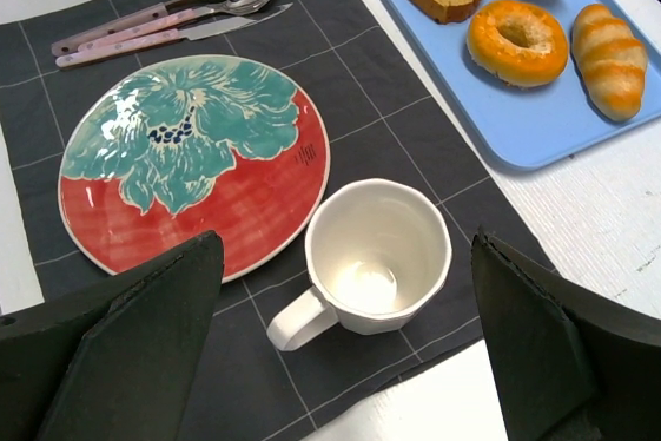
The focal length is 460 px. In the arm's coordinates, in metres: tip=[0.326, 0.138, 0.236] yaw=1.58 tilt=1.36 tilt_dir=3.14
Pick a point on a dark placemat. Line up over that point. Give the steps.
Dark placemat: at (260, 397)
Going straight down, the gripper lands at: (343, 320)
Offset right in the image ≈ -0.055 m
Offset up in the image ≈ -0.036 m
Image right, in the arm's axes = (cos(yaw), sin(yaw)) = (cos(1.58), sin(1.58)) = (-0.009, 1.000)
Image up, in the arm's axes = (-sin(yaw), cos(yaw)) = (-1.000, -0.009)
Move = offset right × image right + offset up × image up = -0.055 × (-0.009, 1.000) + (-0.036) × (-1.000, -0.009) = (0.036, -0.055) m
Goal = tip + move = (0.326, 0.138) + (0.036, -0.055) = (0.362, 0.083) m
Length of the move = √(0.036² + (-0.055)²) = 0.066 m
Lined up to begin with (within 0.02 m)? 0.066 ≥ 0.02, so no
